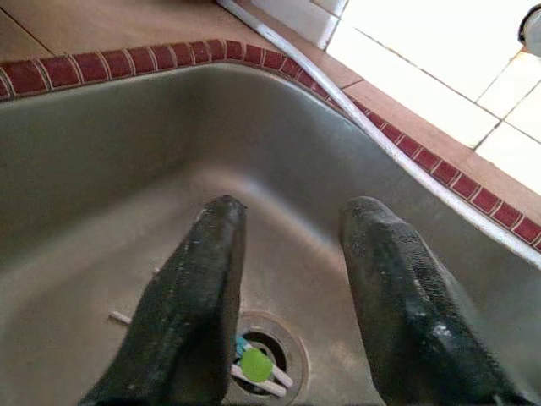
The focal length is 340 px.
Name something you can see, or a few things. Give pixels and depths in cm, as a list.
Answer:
- drain [297, 352]: 30.2 cm

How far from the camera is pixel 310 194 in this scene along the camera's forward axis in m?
0.352

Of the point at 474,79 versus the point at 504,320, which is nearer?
the point at 504,320

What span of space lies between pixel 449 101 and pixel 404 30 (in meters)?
0.082

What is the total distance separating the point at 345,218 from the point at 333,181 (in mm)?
240

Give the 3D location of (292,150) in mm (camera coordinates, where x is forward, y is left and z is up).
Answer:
(342, -23, 47)

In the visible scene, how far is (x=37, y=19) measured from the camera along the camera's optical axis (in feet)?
0.737

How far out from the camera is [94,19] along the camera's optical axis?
0.250 metres

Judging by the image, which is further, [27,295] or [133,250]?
[133,250]

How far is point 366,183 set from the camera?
30.9 centimetres

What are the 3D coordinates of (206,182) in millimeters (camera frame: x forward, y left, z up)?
(371, 69, 16)

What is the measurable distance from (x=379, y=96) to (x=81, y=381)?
36.0 centimetres

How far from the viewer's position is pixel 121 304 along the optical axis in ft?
0.920

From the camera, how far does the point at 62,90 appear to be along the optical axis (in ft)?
0.665

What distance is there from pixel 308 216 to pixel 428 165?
131 millimetres

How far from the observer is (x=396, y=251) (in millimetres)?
67

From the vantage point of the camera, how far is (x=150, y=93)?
0.258 m

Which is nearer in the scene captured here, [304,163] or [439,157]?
[439,157]
